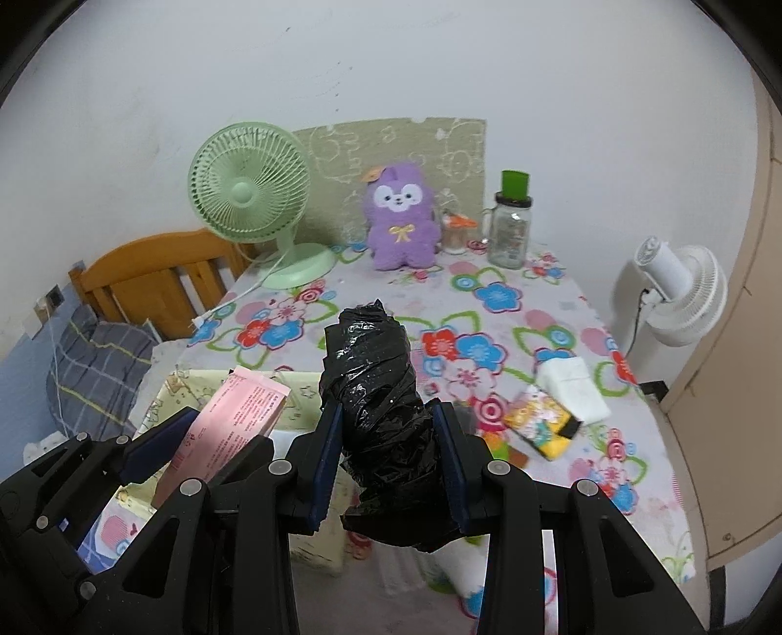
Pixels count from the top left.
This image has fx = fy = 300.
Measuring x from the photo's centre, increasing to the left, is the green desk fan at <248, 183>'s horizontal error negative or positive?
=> positive
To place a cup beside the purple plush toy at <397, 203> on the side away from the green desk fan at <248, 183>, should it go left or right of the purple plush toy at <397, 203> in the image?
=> right
